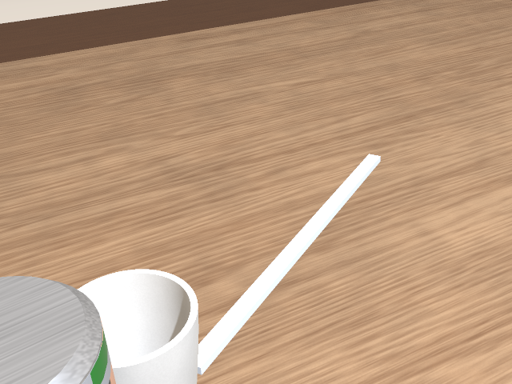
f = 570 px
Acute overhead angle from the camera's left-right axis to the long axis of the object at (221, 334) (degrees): 60
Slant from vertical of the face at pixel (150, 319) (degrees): 6
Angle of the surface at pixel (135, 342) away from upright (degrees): 7
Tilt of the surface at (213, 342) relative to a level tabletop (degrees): 0
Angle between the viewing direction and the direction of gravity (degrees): 61
